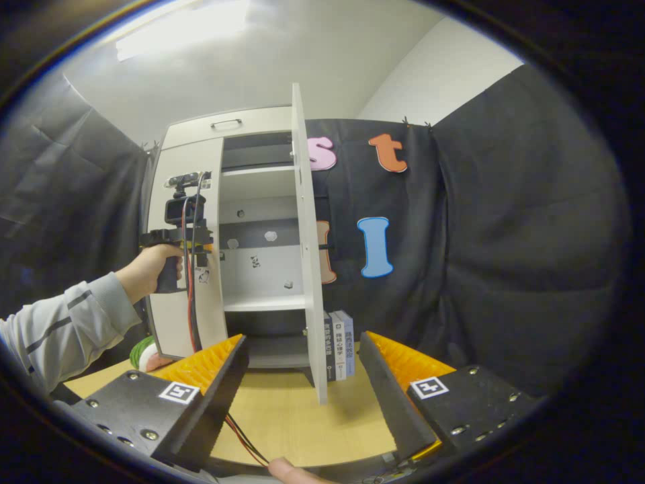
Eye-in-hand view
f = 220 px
> Tell me how far into the scene pixel [371, 103] sits, measured from the camera.
1905 mm.
> Compute the depth of pixel [284, 192] in camera coordinates.
789 mm.
> How far from the camera would you say pixel [345, 280] is?
984 mm.
> is pixel [445, 141] closer than 400 mm to the camera
No.
